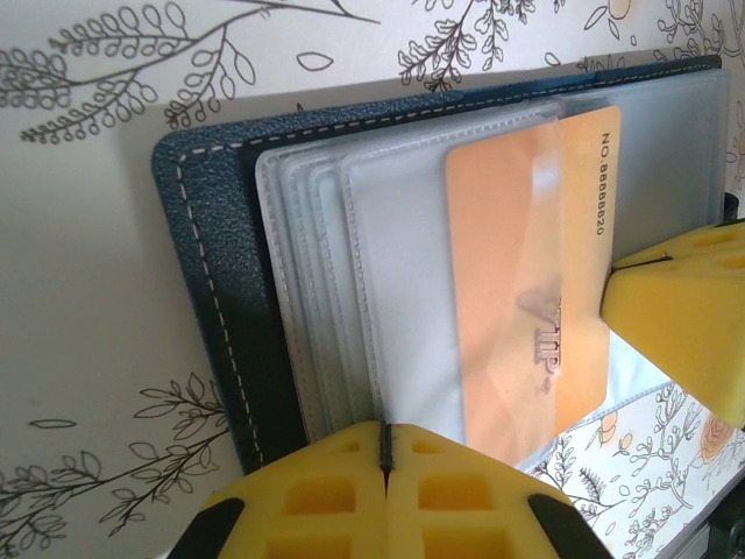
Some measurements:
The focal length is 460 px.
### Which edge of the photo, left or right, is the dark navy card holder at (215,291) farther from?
Right.

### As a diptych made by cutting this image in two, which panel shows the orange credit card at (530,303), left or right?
Right.

